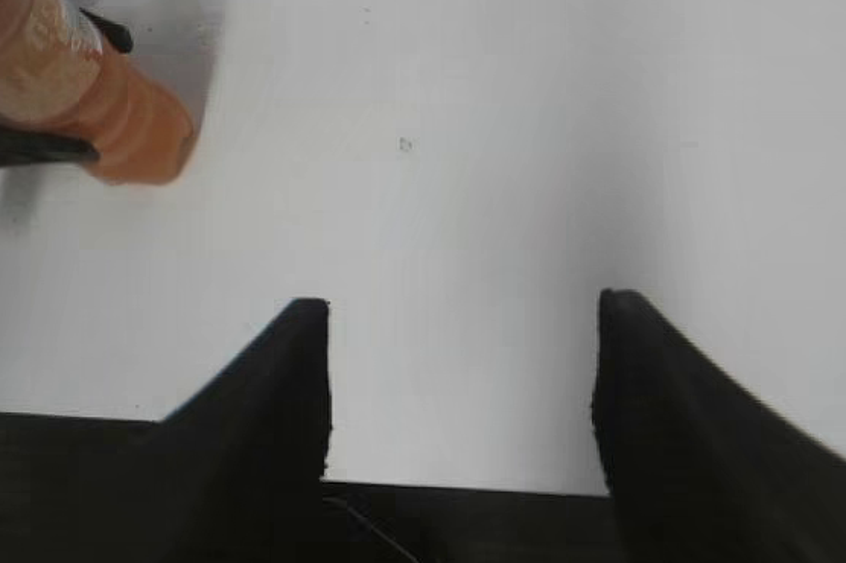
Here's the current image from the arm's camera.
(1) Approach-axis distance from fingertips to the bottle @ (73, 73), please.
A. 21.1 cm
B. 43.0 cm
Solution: A. 21.1 cm
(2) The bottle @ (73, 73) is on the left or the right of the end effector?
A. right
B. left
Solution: B. left
